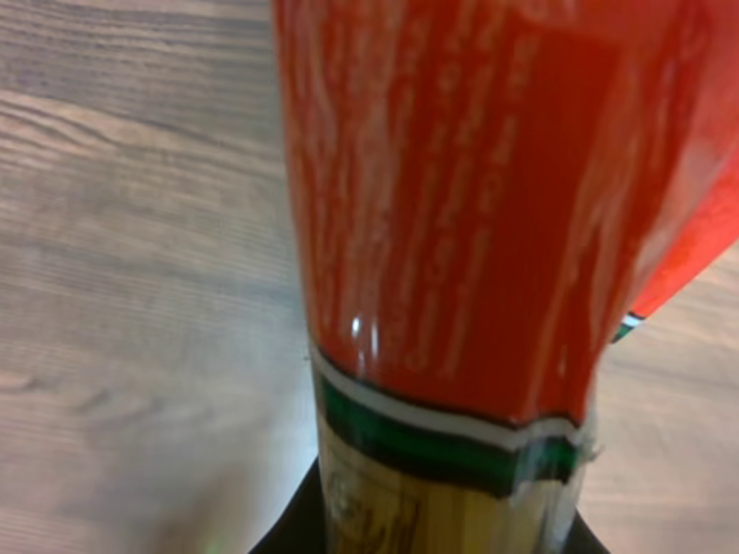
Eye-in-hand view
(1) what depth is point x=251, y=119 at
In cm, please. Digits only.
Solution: 23.1
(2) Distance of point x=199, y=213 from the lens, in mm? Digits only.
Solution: 253
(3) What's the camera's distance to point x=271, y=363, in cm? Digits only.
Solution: 28.8
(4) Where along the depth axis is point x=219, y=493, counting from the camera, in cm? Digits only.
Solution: 33.9
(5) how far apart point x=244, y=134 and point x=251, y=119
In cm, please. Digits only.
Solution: 0.8
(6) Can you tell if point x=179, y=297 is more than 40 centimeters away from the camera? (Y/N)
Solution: N
